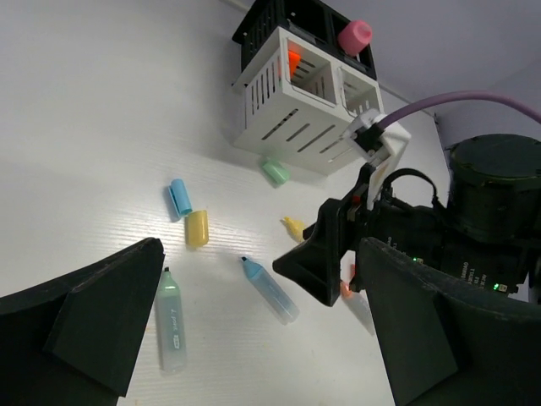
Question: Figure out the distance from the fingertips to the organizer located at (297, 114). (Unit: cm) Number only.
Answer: 29.3

